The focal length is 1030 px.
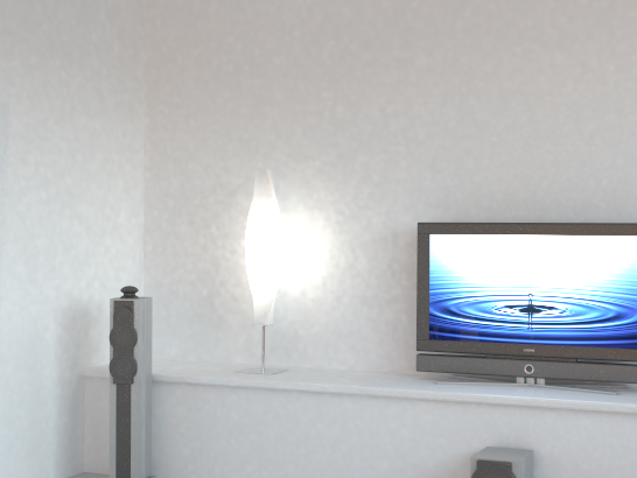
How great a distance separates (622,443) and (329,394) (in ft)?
5.43

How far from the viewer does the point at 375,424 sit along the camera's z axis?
18.8 ft

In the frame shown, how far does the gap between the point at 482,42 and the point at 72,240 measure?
276 centimetres

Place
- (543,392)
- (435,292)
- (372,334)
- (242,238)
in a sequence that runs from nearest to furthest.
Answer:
1. (543,392)
2. (435,292)
3. (372,334)
4. (242,238)

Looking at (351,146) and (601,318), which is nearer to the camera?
(601,318)

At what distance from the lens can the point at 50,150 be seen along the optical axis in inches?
248

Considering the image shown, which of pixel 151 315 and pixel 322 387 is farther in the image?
pixel 151 315

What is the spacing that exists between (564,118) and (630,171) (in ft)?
1.63

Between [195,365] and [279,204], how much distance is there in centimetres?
116

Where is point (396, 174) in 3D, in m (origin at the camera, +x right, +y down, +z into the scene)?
(0.48, -0.40, 6.32)

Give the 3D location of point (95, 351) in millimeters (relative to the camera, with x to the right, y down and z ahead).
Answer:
(-1399, 711, 6685)

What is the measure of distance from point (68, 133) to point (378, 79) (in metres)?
1.91

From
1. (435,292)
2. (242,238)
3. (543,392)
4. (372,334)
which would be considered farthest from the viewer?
(242,238)

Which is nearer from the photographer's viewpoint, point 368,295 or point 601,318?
point 601,318

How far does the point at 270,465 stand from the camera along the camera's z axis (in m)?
6.03

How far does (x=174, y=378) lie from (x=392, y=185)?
1745 millimetres

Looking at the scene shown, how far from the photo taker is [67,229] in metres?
6.44

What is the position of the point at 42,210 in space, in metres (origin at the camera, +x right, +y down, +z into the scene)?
(-1.61, -0.17, 6.25)

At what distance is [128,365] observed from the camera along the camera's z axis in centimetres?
605

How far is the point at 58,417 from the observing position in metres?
6.39

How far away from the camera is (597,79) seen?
5779 millimetres

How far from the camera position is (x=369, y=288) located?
6.40 m

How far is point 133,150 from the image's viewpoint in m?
7.03
